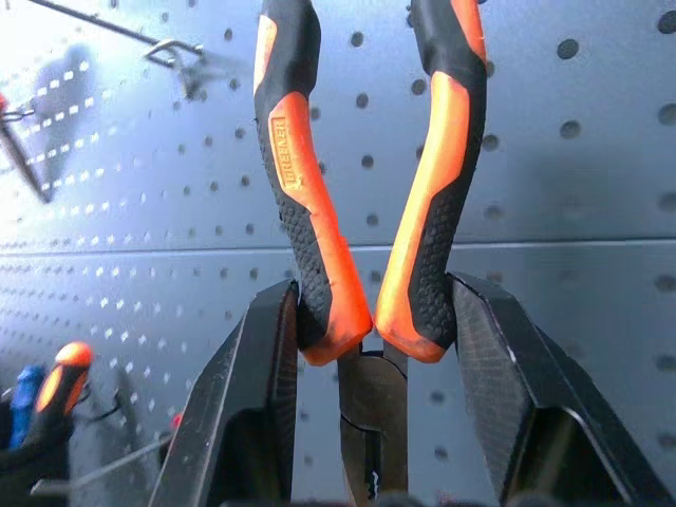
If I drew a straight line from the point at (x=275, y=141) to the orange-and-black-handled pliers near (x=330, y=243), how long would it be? Around 1.0 inches.
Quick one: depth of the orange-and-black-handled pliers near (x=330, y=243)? Around 3.4 inches.
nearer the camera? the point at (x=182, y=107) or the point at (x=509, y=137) The point at (x=509, y=137).
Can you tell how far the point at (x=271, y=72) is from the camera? Around 3.5 inches.
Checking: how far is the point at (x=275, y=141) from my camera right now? Around 3.5 inches.
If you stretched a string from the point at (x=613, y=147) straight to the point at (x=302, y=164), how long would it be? Around 3.9 inches.
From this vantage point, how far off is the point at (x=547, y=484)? Around 2.5 inches.
